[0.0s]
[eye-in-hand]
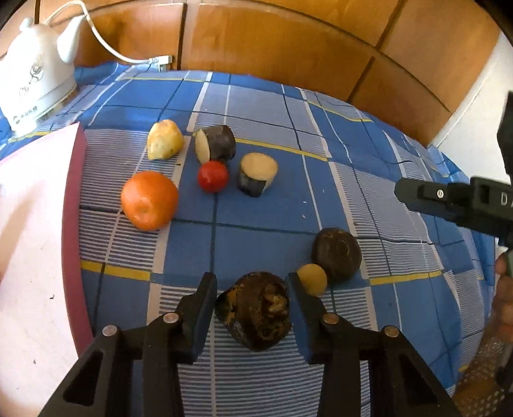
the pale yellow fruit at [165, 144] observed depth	17.0 centimeters.
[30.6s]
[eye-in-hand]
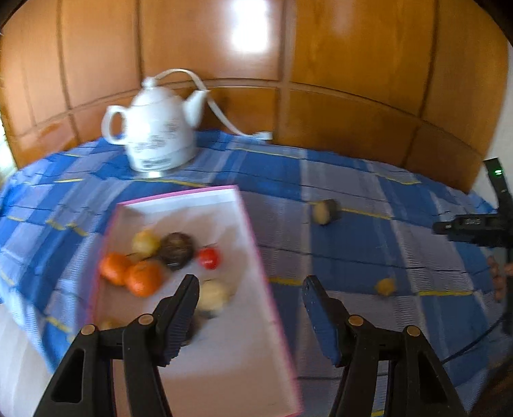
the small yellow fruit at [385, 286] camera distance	20.9 centimeters.
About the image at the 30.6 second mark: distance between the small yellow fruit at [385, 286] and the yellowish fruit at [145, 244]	29.9 centimeters.
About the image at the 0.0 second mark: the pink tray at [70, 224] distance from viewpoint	10.2 centimeters.
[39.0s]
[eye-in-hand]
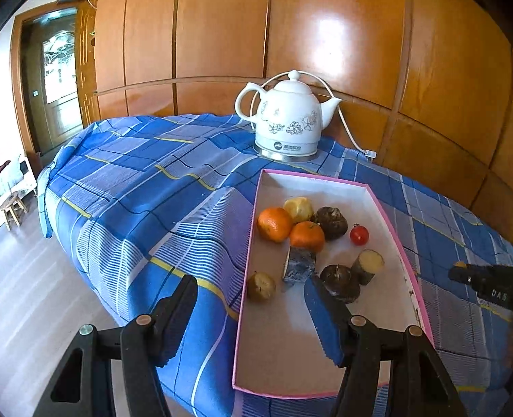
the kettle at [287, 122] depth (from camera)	39.2 centimeters.
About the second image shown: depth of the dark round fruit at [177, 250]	22.5 centimeters.
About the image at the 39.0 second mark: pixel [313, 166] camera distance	43.0 centimeters.
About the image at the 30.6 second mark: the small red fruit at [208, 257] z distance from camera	22.3 centimeters.
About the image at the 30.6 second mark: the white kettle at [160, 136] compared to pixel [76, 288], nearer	Pixel [76, 288].
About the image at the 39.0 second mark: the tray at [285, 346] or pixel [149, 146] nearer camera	The tray at [285, 346].
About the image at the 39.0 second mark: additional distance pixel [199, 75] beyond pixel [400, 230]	33.3 centimeters.
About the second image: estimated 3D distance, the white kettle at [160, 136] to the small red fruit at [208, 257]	25.7 centimeters.
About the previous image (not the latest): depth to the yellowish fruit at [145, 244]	22.3 centimeters.
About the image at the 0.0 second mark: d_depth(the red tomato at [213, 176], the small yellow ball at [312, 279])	3.0 centimeters.
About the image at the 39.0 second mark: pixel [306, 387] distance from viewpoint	11.9 centimeters.
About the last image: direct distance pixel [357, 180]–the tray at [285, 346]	35.7 centimeters.
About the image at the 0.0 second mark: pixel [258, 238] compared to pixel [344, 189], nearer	Pixel [258, 238].
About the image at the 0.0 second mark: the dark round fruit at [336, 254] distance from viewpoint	14.7 centimeters.
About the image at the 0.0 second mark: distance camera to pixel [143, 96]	23.7 centimeters.
